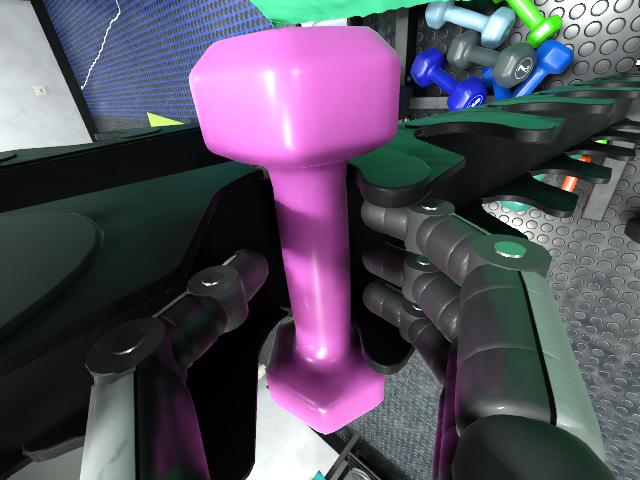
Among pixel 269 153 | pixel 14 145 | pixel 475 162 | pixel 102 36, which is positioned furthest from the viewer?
pixel 14 145

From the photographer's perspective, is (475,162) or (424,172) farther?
(475,162)

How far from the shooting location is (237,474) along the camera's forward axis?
9.8 centimetres

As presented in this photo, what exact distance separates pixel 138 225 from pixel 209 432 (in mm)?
83

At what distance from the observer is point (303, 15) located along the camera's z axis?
812 millimetres

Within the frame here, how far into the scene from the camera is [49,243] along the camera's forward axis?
0.07 metres

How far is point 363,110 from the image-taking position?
80mm

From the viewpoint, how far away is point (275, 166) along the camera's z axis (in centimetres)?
9.0

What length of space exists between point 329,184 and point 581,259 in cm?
97.3

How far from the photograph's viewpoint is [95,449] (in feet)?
0.20

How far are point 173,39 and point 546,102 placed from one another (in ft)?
6.54

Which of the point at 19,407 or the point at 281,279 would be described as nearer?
the point at 19,407

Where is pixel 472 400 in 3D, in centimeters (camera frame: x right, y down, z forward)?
(2.3, 2.5, 4.4)

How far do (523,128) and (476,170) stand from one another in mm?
115

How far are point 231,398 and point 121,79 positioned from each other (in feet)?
10.01

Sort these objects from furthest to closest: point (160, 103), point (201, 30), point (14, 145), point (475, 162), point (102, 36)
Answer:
1. point (14, 145)
2. point (102, 36)
3. point (160, 103)
4. point (201, 30)
5. point (475, 162)

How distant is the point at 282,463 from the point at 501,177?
269.5cm

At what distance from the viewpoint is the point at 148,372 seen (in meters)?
0.07

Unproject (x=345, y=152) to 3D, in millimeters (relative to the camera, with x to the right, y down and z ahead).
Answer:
(8, -26, 86)

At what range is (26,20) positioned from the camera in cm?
279.9

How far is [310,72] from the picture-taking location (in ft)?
0.23

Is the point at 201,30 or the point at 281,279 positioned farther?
the point at 201,30

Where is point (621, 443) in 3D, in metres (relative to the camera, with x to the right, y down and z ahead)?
(0.944, 0.637, 0.902)
